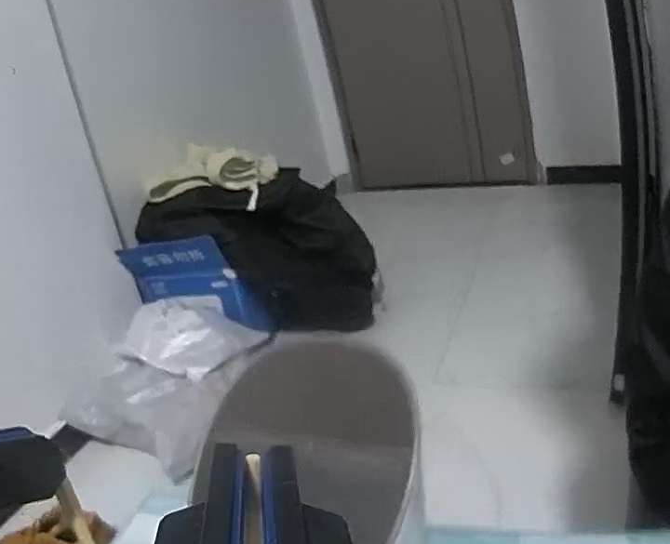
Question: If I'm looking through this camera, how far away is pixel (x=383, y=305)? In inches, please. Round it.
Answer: 63 inches

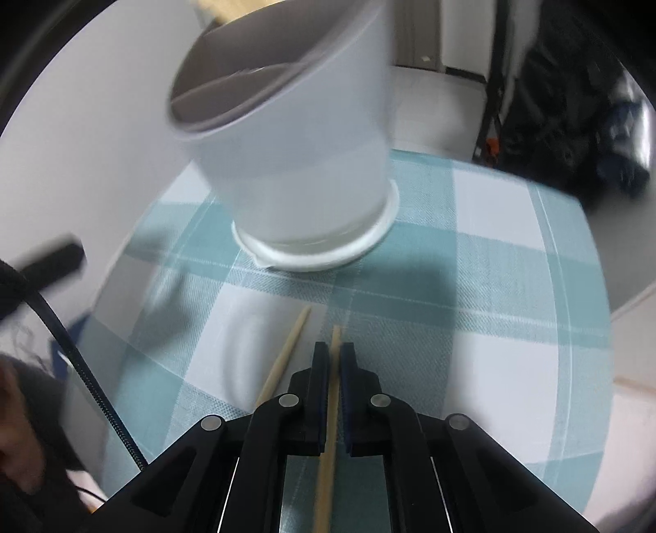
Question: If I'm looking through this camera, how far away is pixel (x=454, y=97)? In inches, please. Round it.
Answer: 45 inches

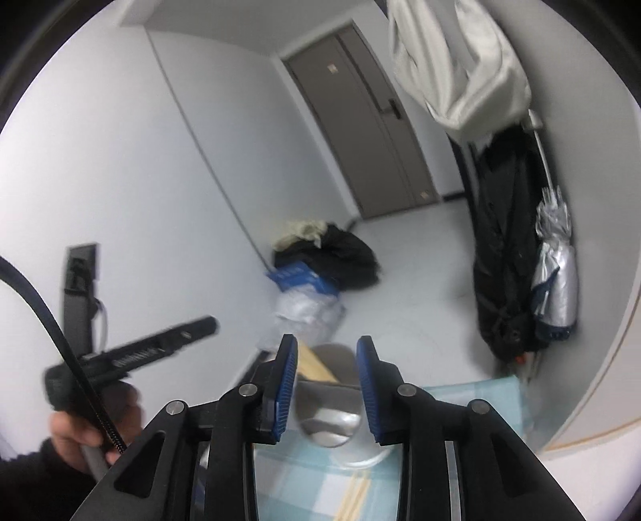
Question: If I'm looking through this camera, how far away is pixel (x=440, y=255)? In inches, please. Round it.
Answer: 56 inches

